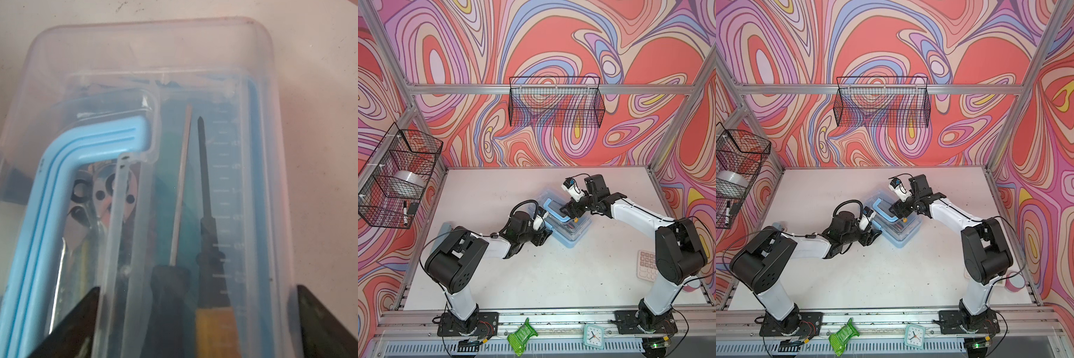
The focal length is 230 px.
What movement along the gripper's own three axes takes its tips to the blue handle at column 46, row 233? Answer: 6.4 cm left / 1.6 cm up / 1.9 cm forward
